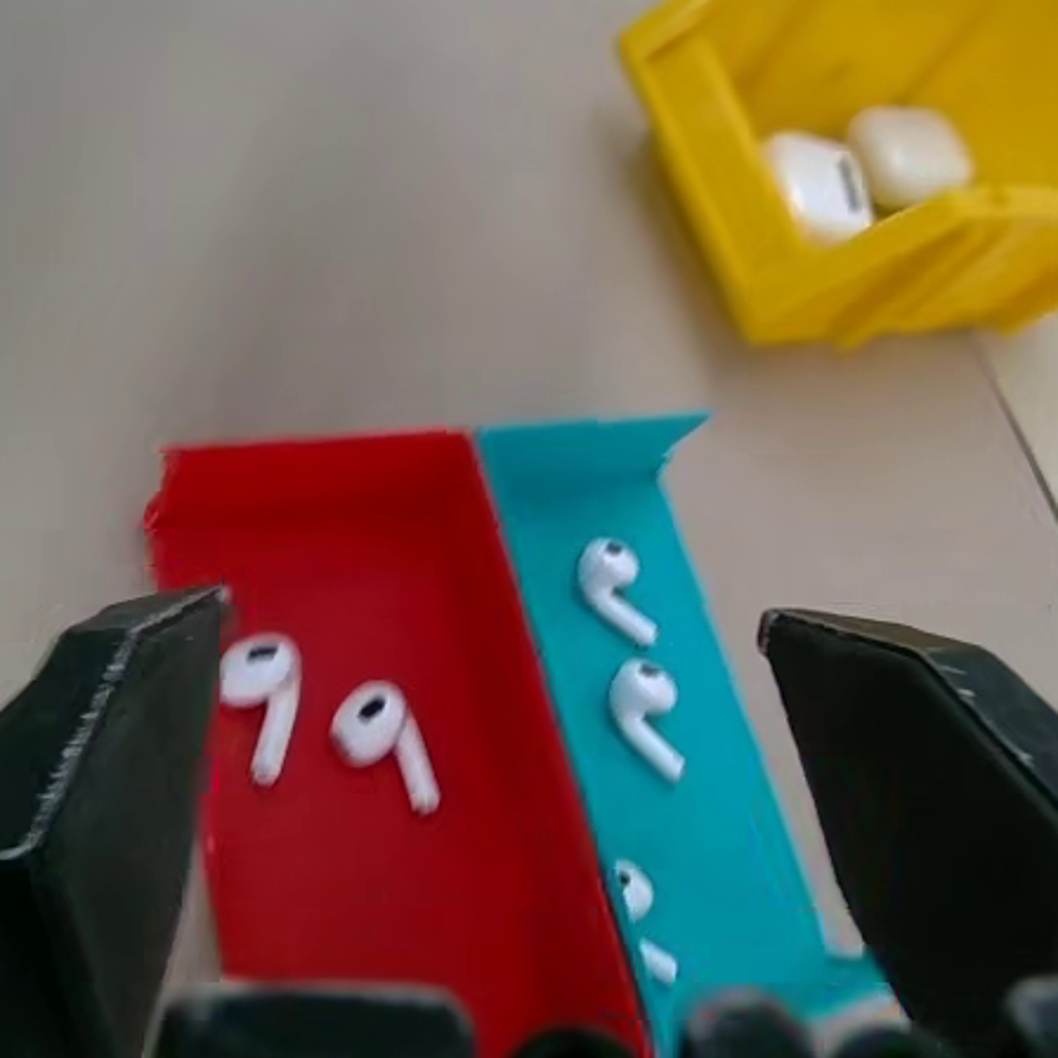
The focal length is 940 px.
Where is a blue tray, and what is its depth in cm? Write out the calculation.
Pixel: (730, 863)
Edges: (589, 421), (760, 986)
Apparent span = sqrt((760 - 589)^2 + (986 - 421)^2) = 590 px
Real span ≈ 14.7 cm
Distance from the camera = focal length * real span / apparent span = 940 * 14.7 / 590 = 23.4 cm
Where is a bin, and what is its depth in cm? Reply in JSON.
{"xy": [919, 263], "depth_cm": 27.7}
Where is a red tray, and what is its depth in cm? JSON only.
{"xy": [260, 686], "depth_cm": 20.5}
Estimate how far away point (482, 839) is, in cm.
21.7
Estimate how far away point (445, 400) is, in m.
0.27
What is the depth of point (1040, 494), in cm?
34.4
